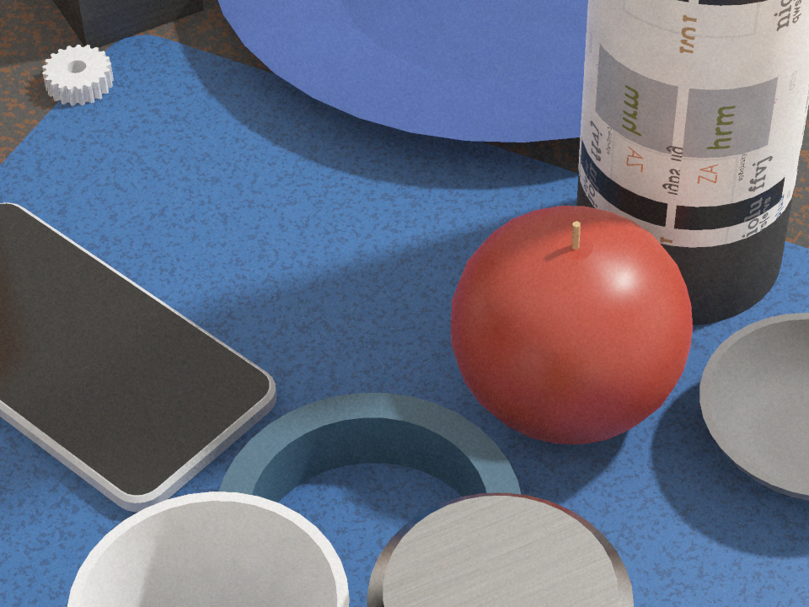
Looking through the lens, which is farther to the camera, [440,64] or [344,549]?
[440,64]

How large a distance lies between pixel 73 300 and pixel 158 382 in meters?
0.051

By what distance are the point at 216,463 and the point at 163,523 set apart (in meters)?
0.145

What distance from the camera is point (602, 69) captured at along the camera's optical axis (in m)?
0.658

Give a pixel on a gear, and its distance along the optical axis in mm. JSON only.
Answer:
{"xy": [77, 75], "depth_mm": 805}

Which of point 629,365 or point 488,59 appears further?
point 488,59

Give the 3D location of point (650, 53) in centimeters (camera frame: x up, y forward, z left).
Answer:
(7.8, 63.4, -7.7)

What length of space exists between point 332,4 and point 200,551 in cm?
34.7

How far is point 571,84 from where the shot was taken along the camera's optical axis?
0.797 metres

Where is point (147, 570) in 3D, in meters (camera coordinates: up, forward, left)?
(-0.072, 0.543, 0.069)

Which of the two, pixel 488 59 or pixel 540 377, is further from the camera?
pixel 488 59

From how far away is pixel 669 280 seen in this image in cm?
65.0

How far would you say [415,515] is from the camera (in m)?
0.665

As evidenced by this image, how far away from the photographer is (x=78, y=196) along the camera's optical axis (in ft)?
2.527

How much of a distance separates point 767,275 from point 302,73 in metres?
0.199

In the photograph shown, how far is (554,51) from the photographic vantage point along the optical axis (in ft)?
2.675

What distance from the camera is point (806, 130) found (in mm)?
788

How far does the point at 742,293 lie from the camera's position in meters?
0.715
